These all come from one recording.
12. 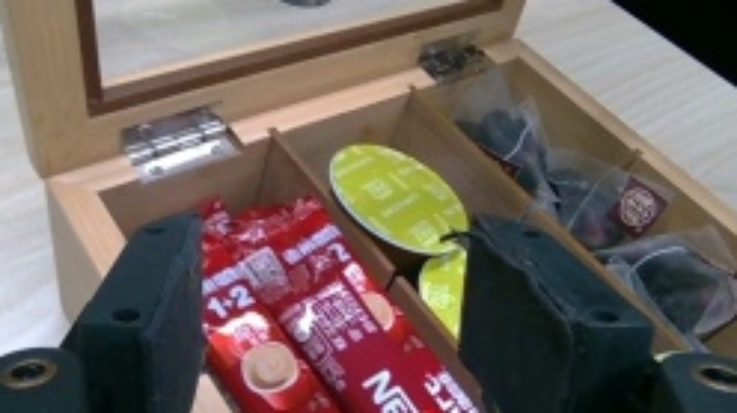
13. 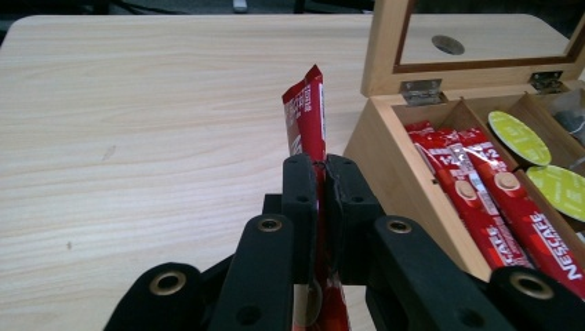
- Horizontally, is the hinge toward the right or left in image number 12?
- left
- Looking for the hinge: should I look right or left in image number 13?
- right
